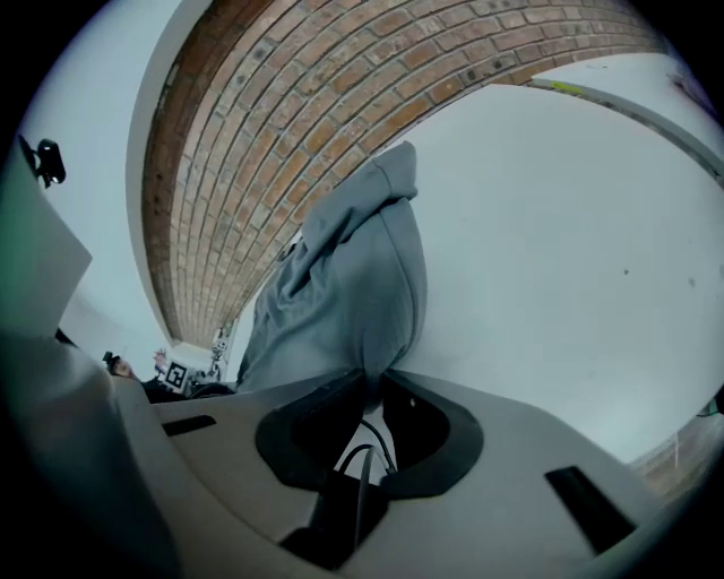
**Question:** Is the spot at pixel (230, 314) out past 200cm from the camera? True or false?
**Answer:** False

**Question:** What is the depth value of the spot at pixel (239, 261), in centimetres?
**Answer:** Around 71cm

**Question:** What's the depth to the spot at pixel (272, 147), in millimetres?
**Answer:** Around 378mm

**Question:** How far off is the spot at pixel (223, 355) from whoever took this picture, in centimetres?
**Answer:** Around 98cm

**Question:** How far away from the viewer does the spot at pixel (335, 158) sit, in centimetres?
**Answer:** Around 44cm

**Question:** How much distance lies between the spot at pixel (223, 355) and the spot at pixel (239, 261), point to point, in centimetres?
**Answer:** Around 81cm

